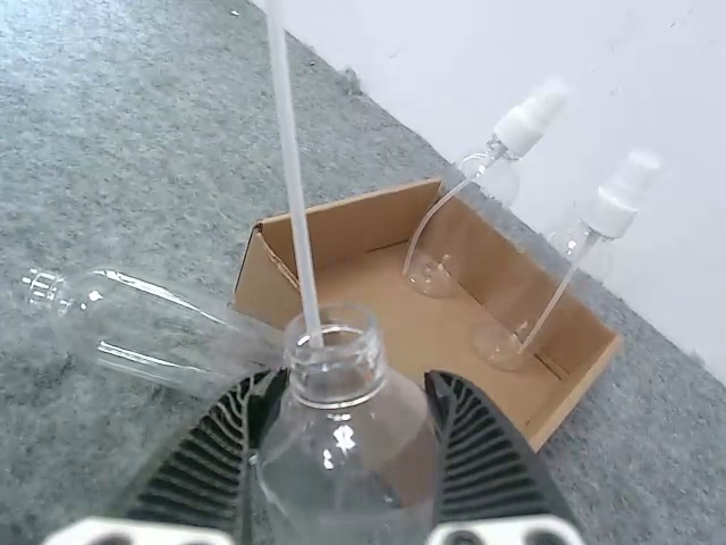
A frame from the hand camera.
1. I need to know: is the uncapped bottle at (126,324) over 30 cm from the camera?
No.
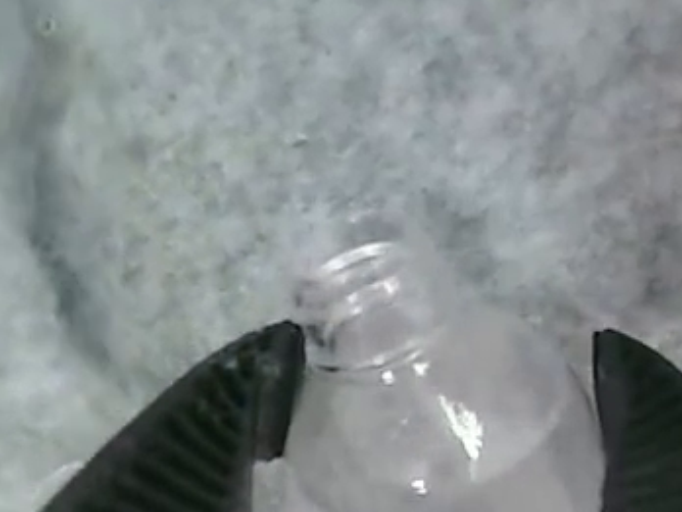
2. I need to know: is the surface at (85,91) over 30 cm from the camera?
No.
